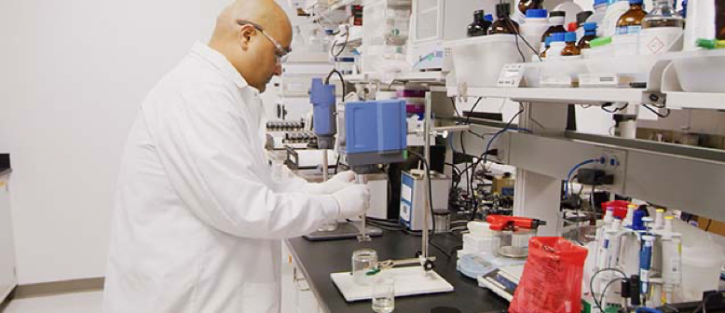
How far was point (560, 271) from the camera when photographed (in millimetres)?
1155

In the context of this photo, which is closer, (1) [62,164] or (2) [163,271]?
(2) [163,271]

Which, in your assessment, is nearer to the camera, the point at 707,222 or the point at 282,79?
the point at 707,222

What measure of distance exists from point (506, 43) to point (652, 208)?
1.83 feet

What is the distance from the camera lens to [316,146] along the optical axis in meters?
2.90

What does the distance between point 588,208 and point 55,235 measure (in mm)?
3454

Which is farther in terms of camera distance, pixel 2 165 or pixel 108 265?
pixel 2 165

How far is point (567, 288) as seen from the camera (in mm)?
1168

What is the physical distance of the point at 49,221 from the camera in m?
3.74

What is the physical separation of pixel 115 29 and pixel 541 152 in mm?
3144

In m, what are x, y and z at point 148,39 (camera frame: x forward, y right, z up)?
(3.83, -1.50, 0.82)

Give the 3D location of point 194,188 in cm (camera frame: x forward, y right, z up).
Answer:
(135, -42, -8)

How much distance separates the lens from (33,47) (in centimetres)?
360

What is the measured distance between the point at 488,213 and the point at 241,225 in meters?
1.17

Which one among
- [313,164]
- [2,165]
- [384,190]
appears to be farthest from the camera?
[2,165]

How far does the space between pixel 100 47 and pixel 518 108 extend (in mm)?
2984

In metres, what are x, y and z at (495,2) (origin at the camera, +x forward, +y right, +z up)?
(1.84, 0.45, 0.52)

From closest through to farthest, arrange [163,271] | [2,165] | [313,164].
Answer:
[163,271]
[313,164]
[2,165]

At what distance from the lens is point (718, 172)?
1221mm

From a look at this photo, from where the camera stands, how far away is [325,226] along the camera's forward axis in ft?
7.02

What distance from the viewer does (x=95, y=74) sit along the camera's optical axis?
3.74 meters

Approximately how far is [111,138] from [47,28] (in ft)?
2.69

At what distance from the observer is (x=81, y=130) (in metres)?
3.75
